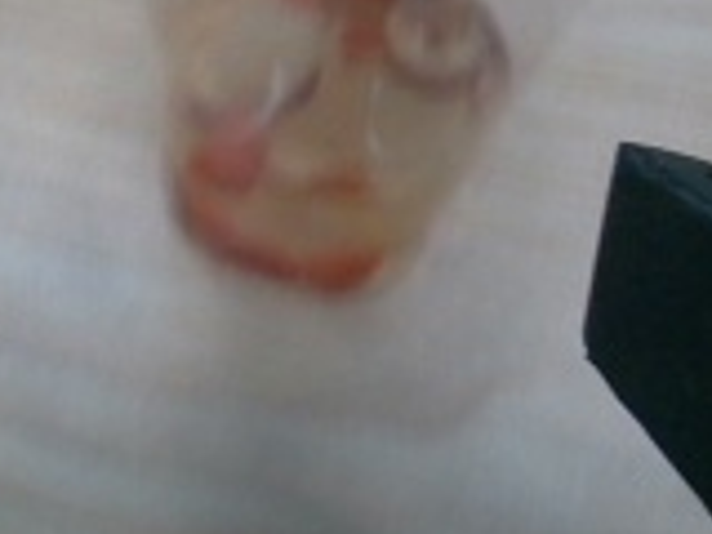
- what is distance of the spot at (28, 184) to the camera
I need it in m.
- Close to 0.161 meters.
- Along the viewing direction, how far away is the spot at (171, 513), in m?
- Estimated at 0.140 meters.
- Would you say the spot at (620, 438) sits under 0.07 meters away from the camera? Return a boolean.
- false
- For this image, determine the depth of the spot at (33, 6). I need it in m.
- Looks like 0.180 meters.
